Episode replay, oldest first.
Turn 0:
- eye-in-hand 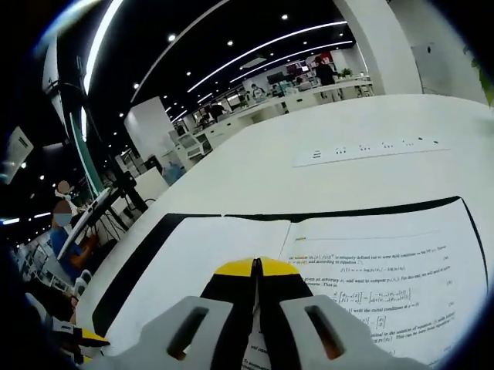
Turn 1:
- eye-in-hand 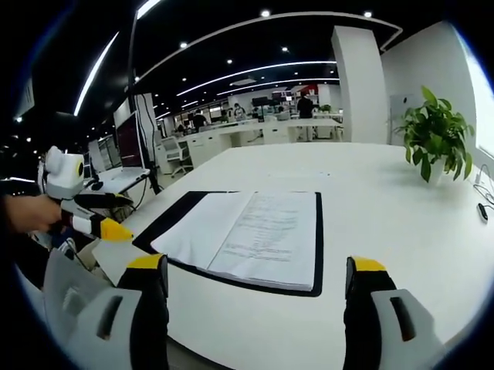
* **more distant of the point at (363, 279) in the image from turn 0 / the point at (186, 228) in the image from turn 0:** the point at (186, 228) in the image from turn 0
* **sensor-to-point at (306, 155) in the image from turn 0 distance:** 27.1 centimeters
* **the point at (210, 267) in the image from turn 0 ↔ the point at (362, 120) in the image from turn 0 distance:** 42.7 centimeters
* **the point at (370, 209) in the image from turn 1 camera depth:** 33.7 centimeters
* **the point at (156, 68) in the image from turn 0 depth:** 242.0 centimeters
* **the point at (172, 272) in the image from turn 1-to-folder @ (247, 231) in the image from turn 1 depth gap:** 7.8 centimeters
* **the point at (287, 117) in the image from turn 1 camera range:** 377.5 centimeters
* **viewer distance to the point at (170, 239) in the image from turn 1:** 35.9 centimeters
